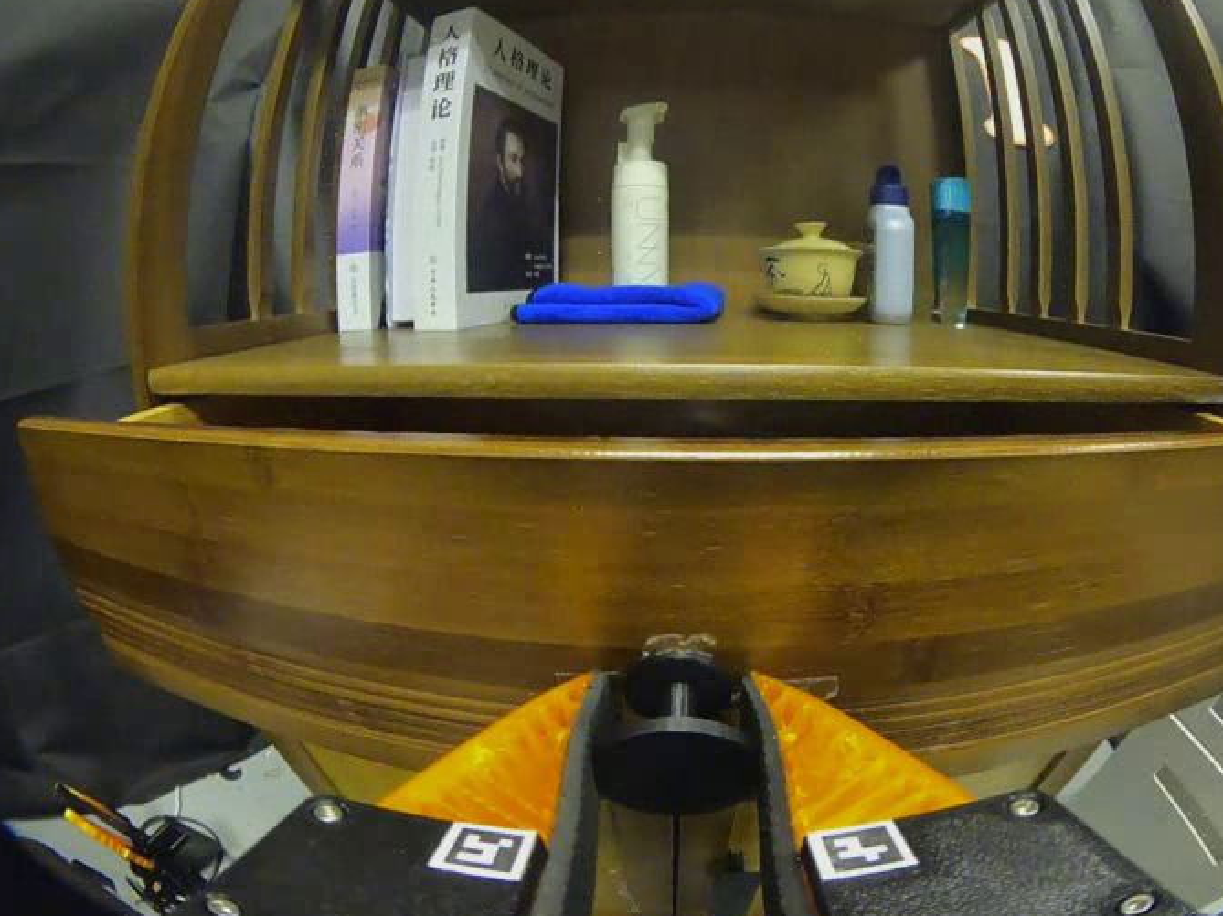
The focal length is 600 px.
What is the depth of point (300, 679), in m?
0.152
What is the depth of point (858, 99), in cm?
48.5
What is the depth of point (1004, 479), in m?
0.127
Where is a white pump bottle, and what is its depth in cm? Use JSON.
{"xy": [644, 185], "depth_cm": 42.0}
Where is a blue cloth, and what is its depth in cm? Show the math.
Pixel: (562, 304)
Opposite edges: (521, 303), (723, 303)
Size in pixels = 723 - 521 = 202 px
Physical size: about 14.0 cm
Depth = focal length * physical size / size in pixels = 600 * 14.0 / 202 = 41.6 cm
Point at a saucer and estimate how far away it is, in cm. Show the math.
Pixel: (814, 308)
Opposite edges: (757, 303), (859, 308)
Size in pixels = sqrt((859 - 757)^2 + (308 - 303)^2) = 102 px
Physical size: about 7.8 cm
Depth = focal length * physical size / size in pixels = 600 * 7.8 / 102 = 45.9 cm
